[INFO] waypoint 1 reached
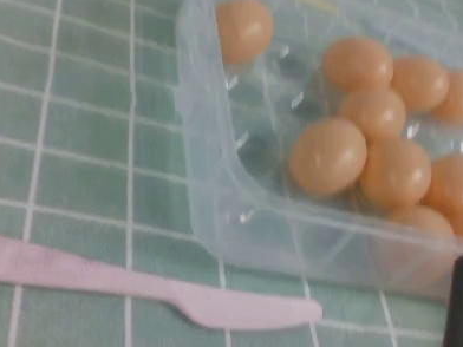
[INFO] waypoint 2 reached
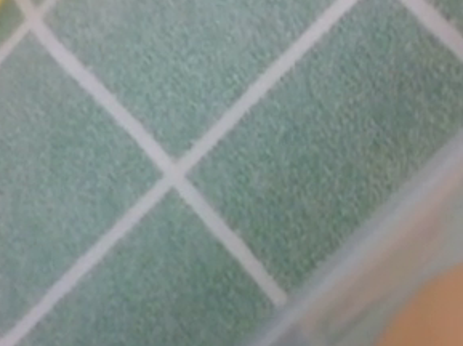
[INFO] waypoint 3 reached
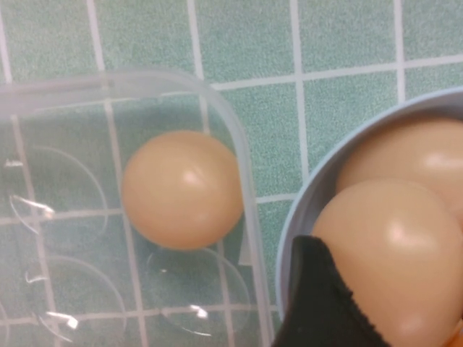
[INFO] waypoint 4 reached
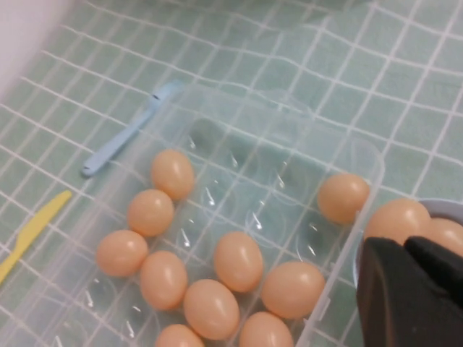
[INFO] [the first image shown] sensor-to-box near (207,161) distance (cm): 35.1
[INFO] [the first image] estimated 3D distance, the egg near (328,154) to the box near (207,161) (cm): 7.9
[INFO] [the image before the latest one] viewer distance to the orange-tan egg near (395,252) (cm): 11.2
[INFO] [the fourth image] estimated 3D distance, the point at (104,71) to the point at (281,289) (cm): 41.0
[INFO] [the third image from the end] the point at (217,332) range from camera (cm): 16.9
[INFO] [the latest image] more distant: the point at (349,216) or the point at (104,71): point at (104,71)
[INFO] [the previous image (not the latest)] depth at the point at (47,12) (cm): 18.3
